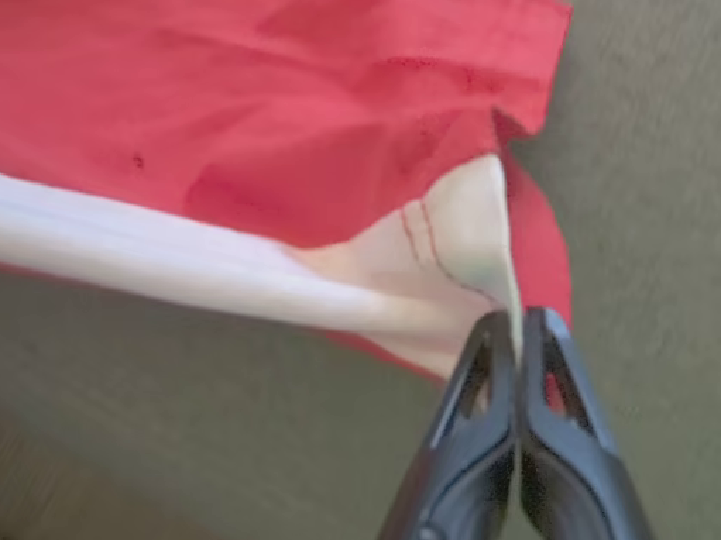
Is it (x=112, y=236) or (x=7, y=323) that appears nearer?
(x=112, y=236)

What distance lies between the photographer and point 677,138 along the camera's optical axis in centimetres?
21.3

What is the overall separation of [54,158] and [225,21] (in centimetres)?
6.7

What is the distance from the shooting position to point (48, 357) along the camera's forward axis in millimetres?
259

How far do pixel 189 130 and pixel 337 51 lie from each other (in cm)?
5.1

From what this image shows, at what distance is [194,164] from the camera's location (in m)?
0.219

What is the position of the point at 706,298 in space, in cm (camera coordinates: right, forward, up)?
(10.7, 20.1, -0.9)

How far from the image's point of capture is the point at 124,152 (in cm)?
22.8

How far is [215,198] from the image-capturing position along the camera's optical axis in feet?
0.692

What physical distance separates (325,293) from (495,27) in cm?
10.7

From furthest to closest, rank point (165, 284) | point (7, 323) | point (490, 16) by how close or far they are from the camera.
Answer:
point (7, 323)
point (490, 16)
point (165, 284)

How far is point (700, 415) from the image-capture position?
0.195 meters

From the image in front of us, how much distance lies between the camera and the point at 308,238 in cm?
19.7

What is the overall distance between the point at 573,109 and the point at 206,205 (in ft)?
0.386

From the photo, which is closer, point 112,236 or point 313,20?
point 112,236

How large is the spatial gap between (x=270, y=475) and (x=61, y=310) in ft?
0.300

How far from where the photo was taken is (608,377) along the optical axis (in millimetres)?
204

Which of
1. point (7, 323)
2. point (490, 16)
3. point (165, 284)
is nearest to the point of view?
point (165, 284)

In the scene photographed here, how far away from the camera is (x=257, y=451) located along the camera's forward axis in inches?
9.18

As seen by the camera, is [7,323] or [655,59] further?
[7,323]

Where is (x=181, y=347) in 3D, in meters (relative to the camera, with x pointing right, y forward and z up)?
(-0.057, 0.243, -0.025)

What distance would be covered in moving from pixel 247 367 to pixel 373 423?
45 mm

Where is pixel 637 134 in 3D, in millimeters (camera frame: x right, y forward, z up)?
(90, 216, 45)
